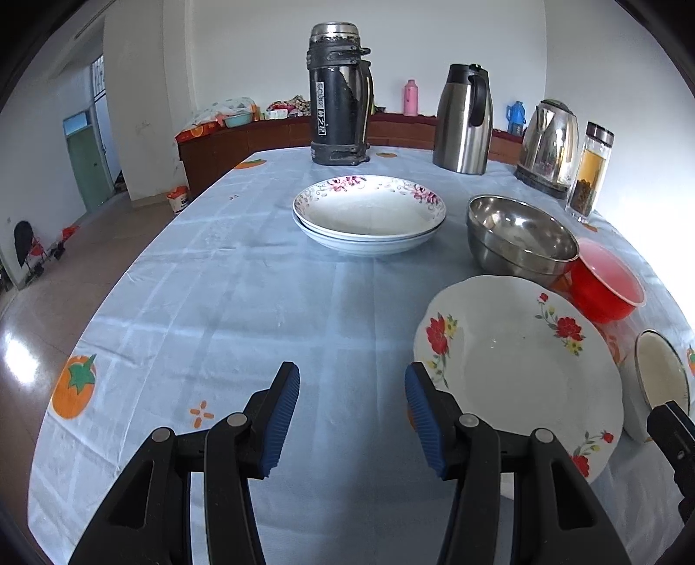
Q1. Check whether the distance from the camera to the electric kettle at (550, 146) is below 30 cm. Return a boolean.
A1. false

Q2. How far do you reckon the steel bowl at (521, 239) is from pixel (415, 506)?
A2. about 26.6 cm

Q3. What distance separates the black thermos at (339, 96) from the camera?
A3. about 41.0 cm

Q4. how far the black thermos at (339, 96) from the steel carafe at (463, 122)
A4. about 25.7 cm

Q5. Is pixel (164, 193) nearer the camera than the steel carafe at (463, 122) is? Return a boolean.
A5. false

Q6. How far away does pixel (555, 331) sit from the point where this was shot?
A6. about 17.5 cm

